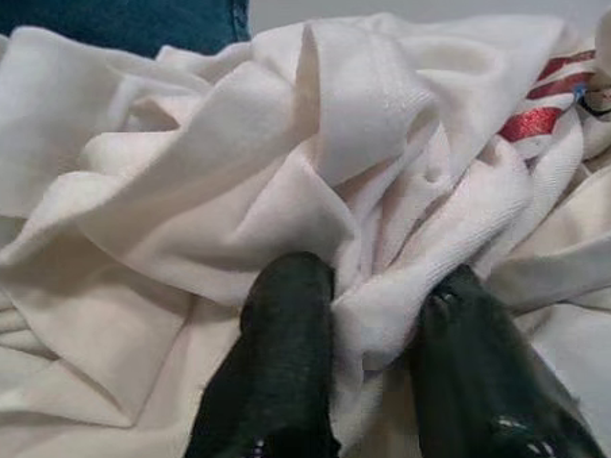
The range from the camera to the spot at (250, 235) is 95 millimeters.
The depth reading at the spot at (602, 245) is 88 millimeters.
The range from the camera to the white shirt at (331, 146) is 85 millimeters.
